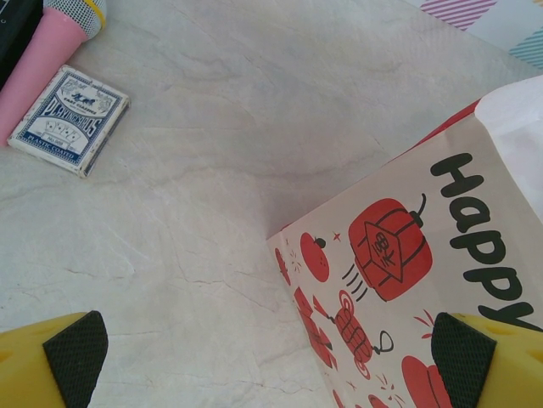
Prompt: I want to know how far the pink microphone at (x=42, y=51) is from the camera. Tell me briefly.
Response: Depth: 11.7 in.

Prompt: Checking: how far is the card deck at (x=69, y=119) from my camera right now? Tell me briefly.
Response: Close to 11.9 in.

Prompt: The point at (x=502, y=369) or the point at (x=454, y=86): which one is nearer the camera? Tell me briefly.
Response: The point at (x=502, y=369).

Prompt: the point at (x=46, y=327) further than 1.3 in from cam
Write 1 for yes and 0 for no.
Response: 1

